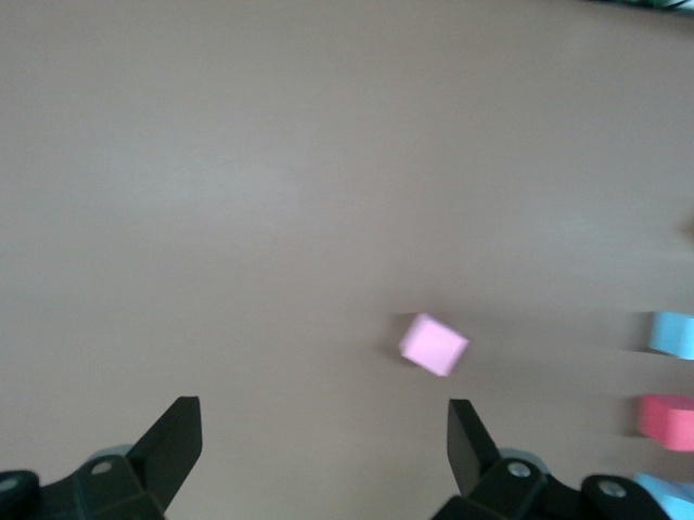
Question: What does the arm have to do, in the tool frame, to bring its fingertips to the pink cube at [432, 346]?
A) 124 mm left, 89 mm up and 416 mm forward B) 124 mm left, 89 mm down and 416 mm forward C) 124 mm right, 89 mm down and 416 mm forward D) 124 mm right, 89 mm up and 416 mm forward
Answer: C

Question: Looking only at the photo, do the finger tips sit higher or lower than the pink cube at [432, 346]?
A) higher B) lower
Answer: B

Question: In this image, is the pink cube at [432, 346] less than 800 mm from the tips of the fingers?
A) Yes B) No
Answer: A

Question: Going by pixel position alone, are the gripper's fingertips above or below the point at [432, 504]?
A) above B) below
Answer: A

